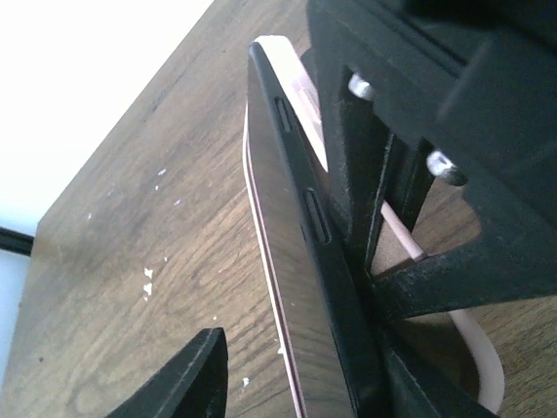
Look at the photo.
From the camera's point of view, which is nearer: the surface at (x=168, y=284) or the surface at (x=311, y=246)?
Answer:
the surface at (x=311, y=246)
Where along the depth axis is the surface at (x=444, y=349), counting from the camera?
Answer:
0.082 meters
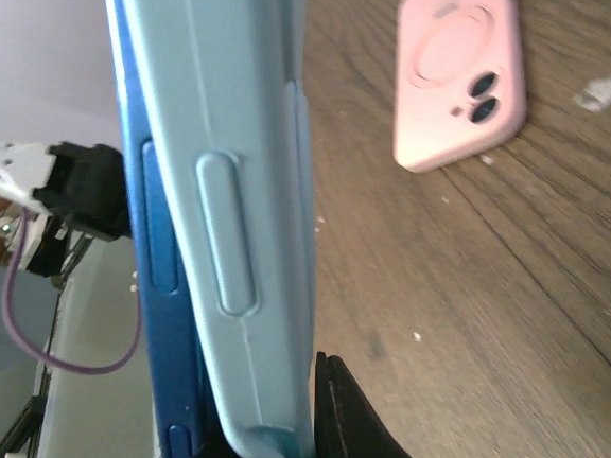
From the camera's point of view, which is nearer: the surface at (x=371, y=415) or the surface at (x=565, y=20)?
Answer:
the surface at (x=371, y=415)
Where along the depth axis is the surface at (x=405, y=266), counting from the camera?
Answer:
0.242 meters
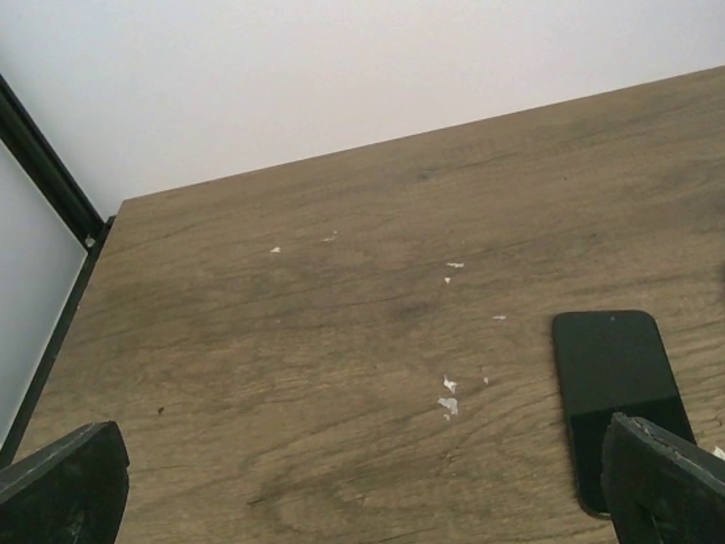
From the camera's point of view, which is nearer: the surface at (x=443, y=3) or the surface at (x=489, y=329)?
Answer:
the surface at (x=489, y=329)
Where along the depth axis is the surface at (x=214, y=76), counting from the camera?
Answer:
0.564 meters
